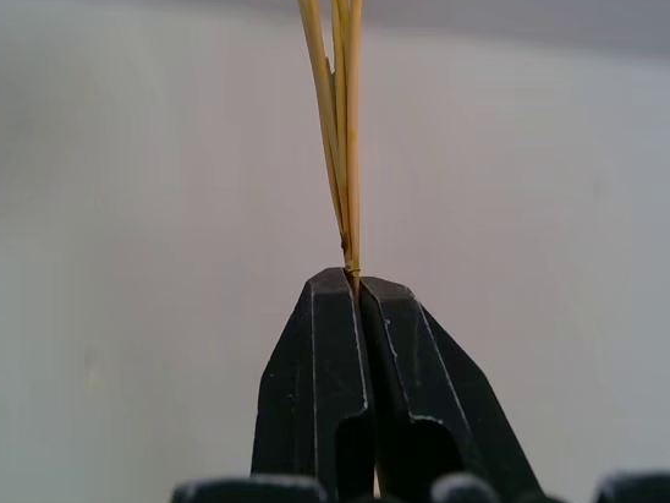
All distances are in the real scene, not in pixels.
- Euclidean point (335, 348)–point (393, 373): 9 millimeters
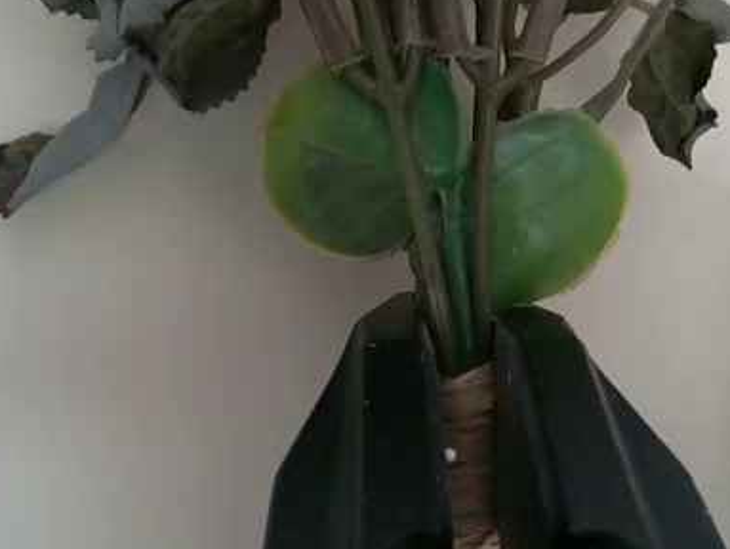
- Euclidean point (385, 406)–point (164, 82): 57 millimeters
